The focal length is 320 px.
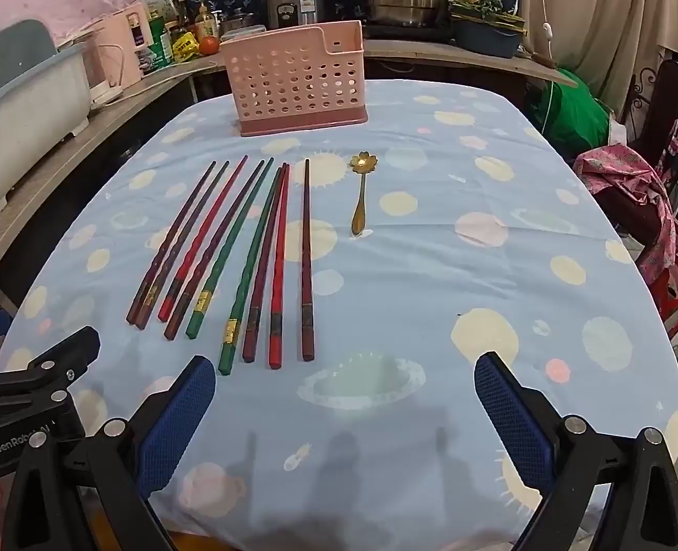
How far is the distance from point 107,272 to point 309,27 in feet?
1.191

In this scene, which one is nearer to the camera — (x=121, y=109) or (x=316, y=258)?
(x=316, y=258)

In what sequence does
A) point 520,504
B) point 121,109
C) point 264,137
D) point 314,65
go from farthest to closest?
point 121,109
point 264,137
point 314,65
point 520,504

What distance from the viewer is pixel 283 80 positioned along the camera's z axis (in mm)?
365

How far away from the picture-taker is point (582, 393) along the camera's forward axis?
15.8 cm

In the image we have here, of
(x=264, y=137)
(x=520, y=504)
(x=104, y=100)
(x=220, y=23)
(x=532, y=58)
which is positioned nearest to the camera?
(x=520, y=504)

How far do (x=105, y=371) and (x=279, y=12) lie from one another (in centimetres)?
112.3

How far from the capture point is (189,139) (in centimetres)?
44.7

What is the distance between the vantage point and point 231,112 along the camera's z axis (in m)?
0.508

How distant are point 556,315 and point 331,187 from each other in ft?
0.780

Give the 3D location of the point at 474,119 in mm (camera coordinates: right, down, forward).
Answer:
(202, -234, 414)

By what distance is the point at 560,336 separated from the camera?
0.615 ft

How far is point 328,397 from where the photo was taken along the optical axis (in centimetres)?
18.2

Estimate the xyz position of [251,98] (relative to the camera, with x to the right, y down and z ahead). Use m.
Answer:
(-0.122, -0.241, 0.383)

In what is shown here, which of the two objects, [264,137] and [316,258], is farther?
[264,137]

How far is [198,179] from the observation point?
0.358m

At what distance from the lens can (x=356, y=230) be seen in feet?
0.888

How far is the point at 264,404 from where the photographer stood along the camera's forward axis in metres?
0.181

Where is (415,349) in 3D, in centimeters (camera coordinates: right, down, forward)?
(4.8, 4.7, 19.7)

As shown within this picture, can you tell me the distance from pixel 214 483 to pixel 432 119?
1.578 feet

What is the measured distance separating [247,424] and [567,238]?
0.998 feet

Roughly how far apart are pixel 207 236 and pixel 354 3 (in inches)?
50.37

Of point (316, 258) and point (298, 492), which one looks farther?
point (316, 258)
